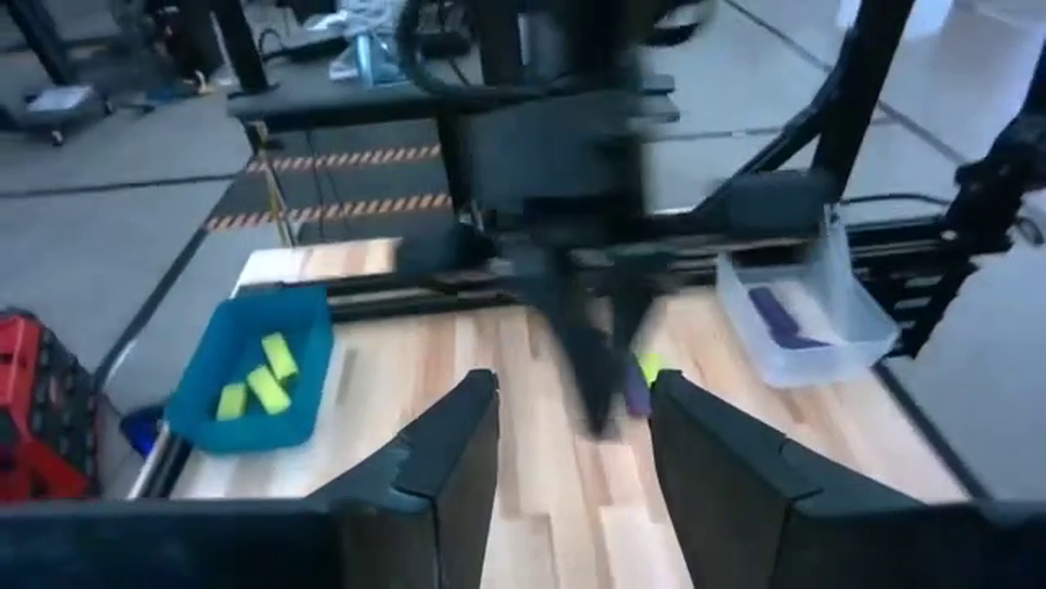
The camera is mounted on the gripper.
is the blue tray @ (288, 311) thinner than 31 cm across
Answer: yes
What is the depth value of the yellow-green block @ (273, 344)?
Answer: approximately 0.631 m
